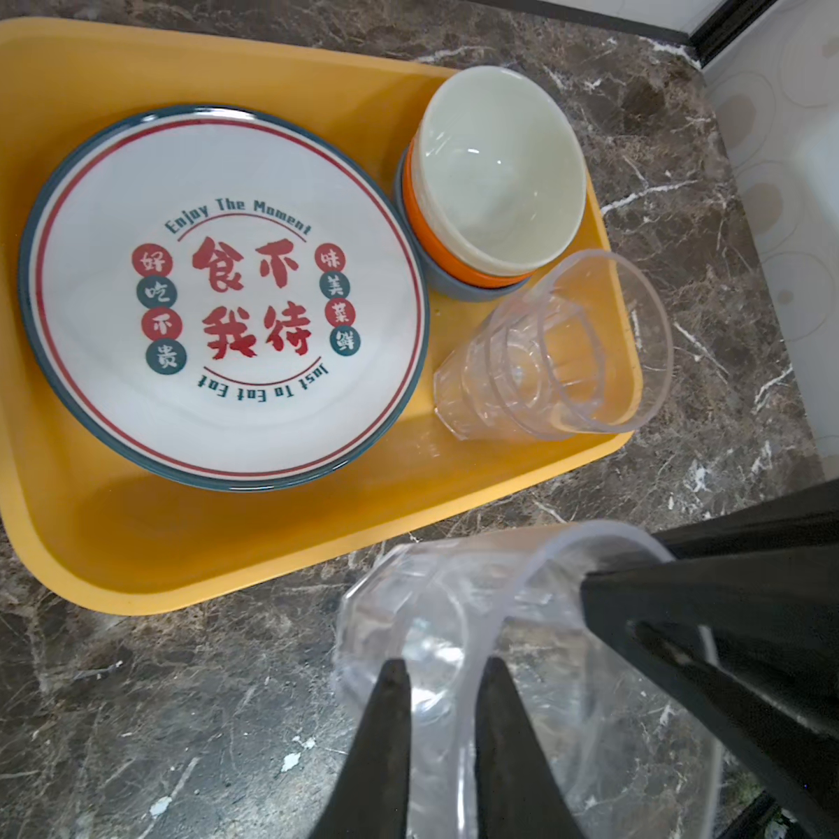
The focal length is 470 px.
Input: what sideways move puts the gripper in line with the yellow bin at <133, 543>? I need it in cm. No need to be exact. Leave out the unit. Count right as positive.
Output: -15
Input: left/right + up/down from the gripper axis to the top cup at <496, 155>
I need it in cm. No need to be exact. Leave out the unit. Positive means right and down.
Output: 4, -9
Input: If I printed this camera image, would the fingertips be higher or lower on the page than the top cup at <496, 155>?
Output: lower
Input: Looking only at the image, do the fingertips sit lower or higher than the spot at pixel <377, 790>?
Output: higher
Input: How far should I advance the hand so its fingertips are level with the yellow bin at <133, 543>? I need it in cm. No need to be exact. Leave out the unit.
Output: 13
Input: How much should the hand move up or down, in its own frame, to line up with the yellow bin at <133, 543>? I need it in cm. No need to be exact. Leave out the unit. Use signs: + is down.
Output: 7
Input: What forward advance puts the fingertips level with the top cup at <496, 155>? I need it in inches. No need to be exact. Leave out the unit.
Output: 12
